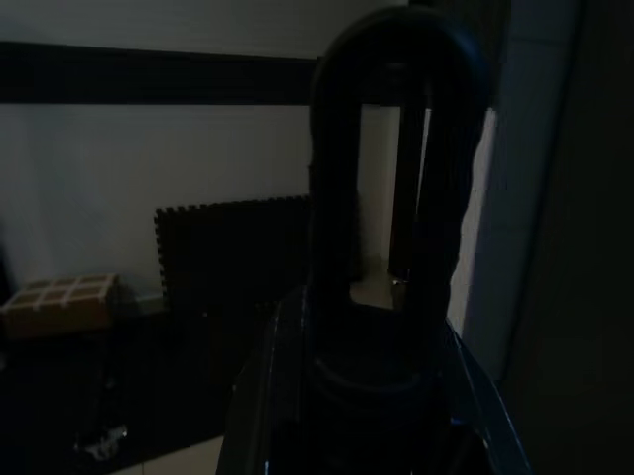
<question>How far off is the spot at (520, 285) from whoever took this picture in cm?</question>
<answer>74.9 cm</answer>
<question>From where this photo was taken, how far away is the spot at (349, 387) in cm?</question>
<answer>6.4 cm</answer>
<question>How far away does the spot at (518, 35) sit from the point where this was shot in cm?</question>
<answer>59.1 cm</answer>
